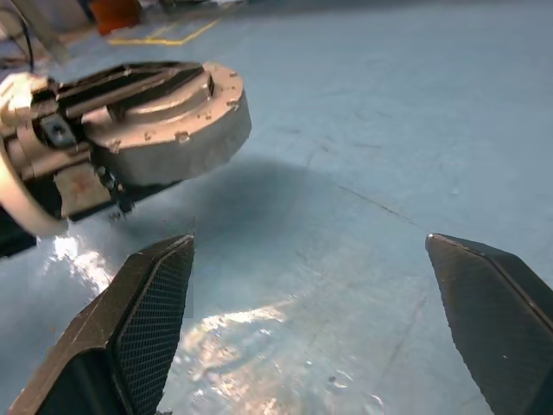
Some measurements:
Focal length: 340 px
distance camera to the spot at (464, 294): 83 mm.
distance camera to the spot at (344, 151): 247 mm.
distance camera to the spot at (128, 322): 63 mm.
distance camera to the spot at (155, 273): 75 mm.
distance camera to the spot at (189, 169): 169 mm.
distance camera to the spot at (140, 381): 67 mm.
